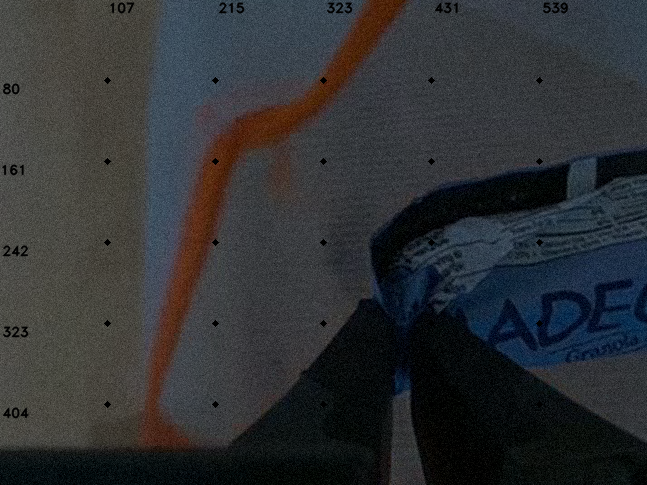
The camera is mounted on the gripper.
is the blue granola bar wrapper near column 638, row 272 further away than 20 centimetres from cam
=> no
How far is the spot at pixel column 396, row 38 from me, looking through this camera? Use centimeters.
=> 22.7
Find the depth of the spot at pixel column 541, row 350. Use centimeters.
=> 10.4
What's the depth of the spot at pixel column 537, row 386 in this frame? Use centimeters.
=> 7.0
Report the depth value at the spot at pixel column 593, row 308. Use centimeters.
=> 10.3
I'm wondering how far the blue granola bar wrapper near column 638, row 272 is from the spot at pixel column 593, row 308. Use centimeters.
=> 1.1
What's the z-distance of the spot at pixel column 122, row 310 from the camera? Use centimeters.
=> 20.8
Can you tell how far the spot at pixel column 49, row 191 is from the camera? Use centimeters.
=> 23.2
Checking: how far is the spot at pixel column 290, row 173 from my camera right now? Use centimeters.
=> 21.5
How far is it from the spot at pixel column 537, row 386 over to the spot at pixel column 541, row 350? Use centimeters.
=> 3.6
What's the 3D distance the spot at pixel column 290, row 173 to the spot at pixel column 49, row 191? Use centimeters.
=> 9.7
